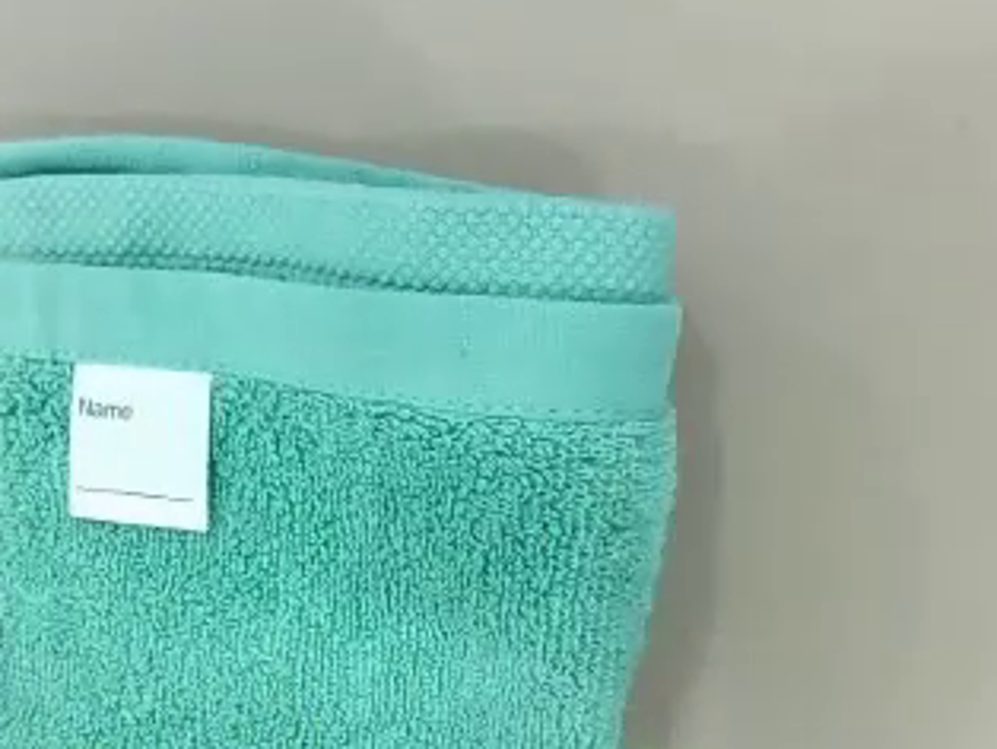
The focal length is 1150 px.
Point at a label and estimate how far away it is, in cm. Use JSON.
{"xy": [141, 445], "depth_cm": 21.7}
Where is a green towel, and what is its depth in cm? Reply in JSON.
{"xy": [261, 639], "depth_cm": 21.2}
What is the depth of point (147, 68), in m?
0.238
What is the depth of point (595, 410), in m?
0.184
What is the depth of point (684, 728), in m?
0.223
